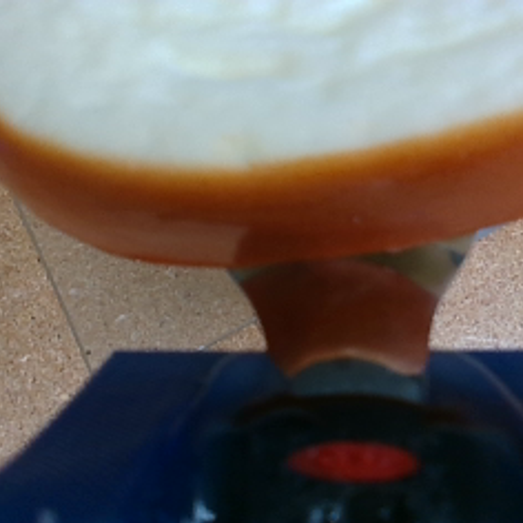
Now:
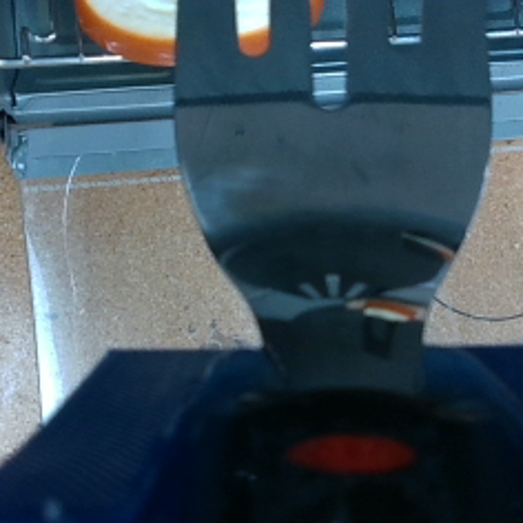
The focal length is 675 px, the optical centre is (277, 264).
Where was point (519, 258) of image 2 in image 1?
out of view
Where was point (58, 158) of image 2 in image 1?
out of view
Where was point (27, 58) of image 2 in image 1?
out of view
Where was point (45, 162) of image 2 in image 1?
out of view
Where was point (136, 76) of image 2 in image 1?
out of view
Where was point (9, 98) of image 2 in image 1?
out of view
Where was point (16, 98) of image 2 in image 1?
out of view
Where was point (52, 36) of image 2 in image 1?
out of view
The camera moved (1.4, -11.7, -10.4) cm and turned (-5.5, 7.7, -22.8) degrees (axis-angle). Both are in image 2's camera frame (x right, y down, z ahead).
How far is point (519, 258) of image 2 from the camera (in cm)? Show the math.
In image 1: out of view, so can't triangulate
Estimated depth ~ 41.7 cm
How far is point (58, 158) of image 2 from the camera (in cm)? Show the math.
In image 1: out of view, so can't triangulate
Estimated depth ~ 32.1 cm
